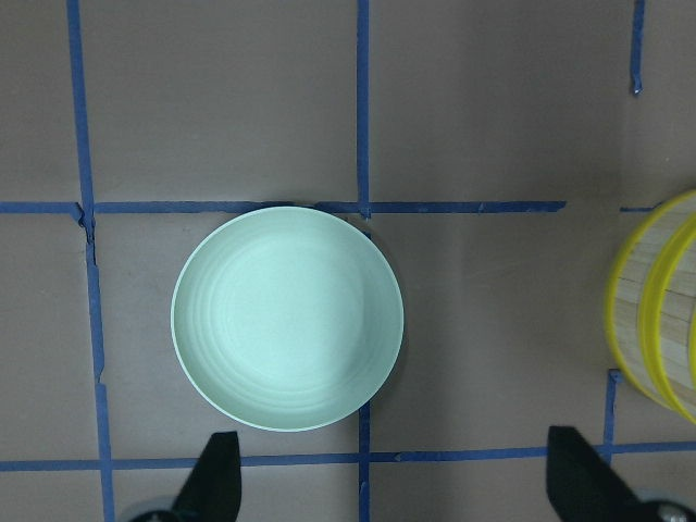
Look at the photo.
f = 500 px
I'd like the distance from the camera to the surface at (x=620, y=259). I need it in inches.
17.9 inches
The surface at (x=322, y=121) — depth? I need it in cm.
43.7 centimeters
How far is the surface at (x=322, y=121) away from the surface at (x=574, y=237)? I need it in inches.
9.8 inches
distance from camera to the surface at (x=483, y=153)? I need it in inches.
17.4 inches
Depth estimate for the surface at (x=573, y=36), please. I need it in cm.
42.9 centimeters
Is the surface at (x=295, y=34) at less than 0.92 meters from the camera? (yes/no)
Yes
